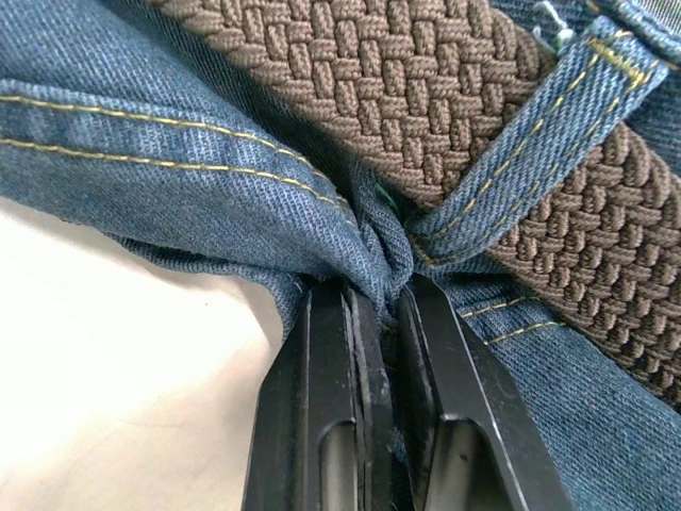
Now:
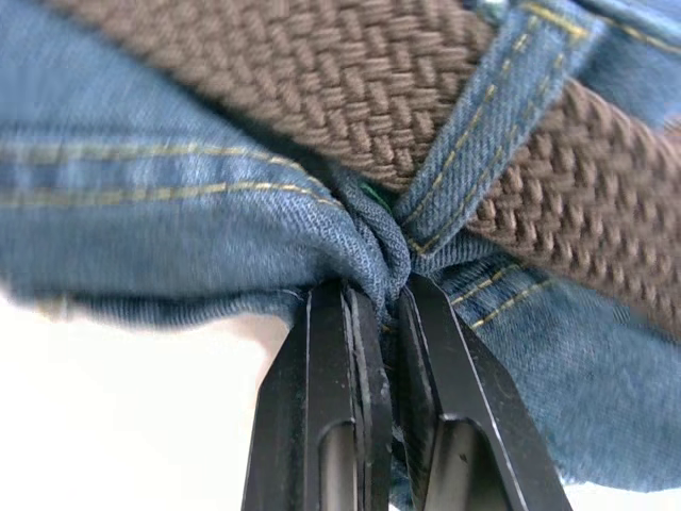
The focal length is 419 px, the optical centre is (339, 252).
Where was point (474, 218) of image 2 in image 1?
moved
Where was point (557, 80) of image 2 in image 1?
moved
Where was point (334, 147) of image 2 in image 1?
moved
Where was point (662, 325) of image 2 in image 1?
out of view
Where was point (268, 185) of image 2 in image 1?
moved
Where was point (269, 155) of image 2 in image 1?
moved
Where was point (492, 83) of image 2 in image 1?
moved
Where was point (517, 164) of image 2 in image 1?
moved
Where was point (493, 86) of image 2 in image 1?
moved
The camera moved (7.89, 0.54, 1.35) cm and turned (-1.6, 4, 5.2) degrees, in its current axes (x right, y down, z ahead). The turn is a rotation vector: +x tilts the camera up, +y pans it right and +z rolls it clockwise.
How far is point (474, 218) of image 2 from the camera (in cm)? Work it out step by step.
Same point in image 1: it moved, so can't triangulate
Depth by eye ≈ 7.9 cm
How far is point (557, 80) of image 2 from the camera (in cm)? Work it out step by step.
Same point in image 1: it moved, so can't triangulate
Depth by eye ≈ 6.6 cm
